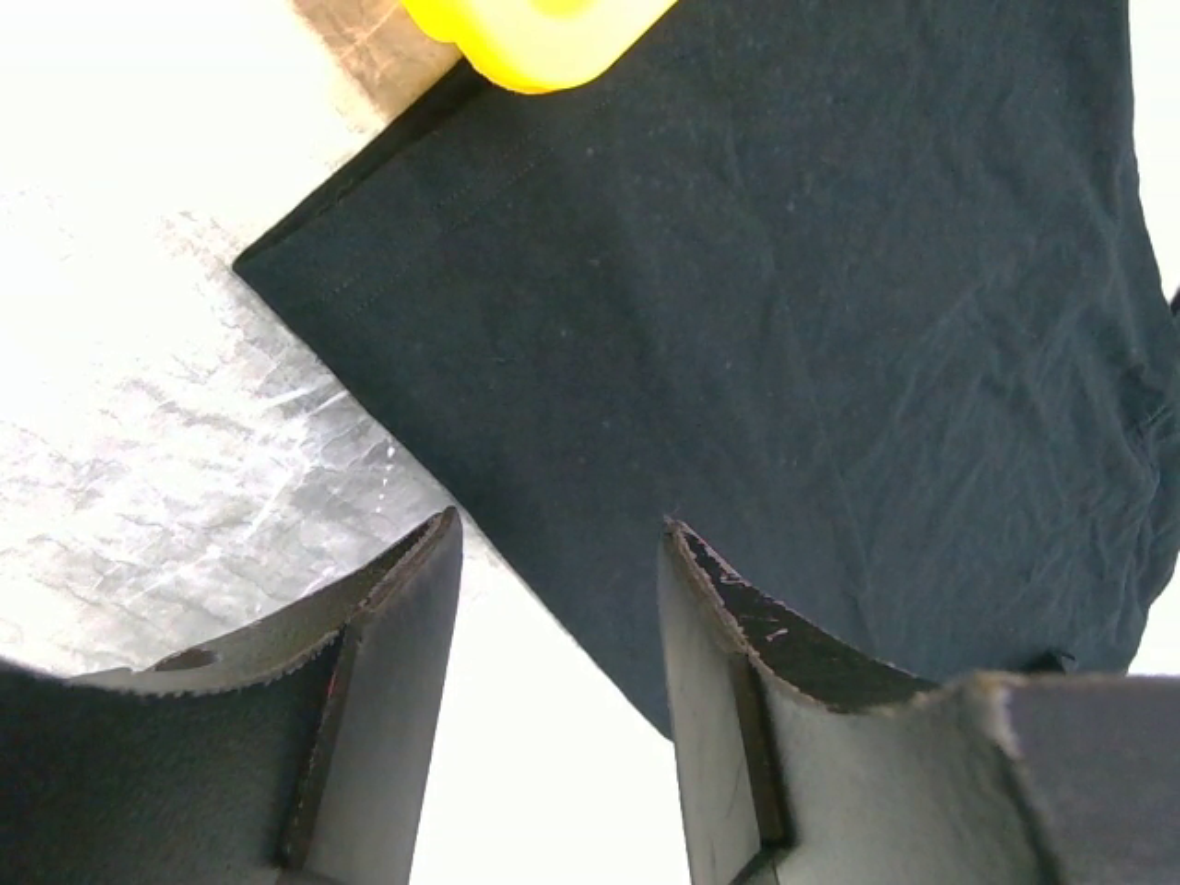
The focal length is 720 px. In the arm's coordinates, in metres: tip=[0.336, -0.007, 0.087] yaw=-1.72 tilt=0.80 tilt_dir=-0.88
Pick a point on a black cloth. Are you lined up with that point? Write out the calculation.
Black cloth: at (801, 286)
Spot straight below the gripper: (425, 441)
Error right in the picture ~ 0.145 m
Error up in the picture ~ 0.037 m
Picture right, in the arm's axes = (cos(yaw), sin(yaw)) = (cos(-1.72), sin(-1.72)) = (-0.149, -0.989)
Picture up, in the arm's axes = (-sin(yaw), cos(yaw)) = (0.989, -0.149)
Move = error right * picture right + error up * picture up = 0.145 * (-0.149, -0.989) + 0.037 * (0.989, -0.149) = (0.015, -0.149) m
Goal = tip + move = (0.336, -0.007) + (0.015, -0.149) = (0.351, -0.156) m
Length of the move = sqrt(0.015**2 + (-0.149)**2) = 0.150 m
Lined up (within 0.02 m)? 0.150 >= 0.02, so no
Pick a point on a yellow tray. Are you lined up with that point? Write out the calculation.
Yellow tray: at (535, 47)
Spot straight below the gripper: (425, 441)
Error right in the picture ~ 0.002 m
Error up in the picture ~ 0.091 m
Picture right, in the arm's axes = (cos(yaw), sin(yaw)) = (cos(-1.72), sin(-1.72)) = (-0.149, -0.989)
Picture up, in the arm's axes = (-sin(yaw), cos(yaw)) = (0.989, -0.149)
Move = error right * picture right + error up * picture up = 0.002 * (-0.149, -0.989) + 0.091 * (0.989, -0.149) = (0.090, -0.016) m
Goal = tip + move = (0.336, -0.007) + (0.090, -0.016) = (0.426, -0.023) m
Length of the move = sqrt(0.090**2 + (-0.016)**2) = 0.091 m
Lined up (within 0.02 m)? 0.091 >= 0.02, so no
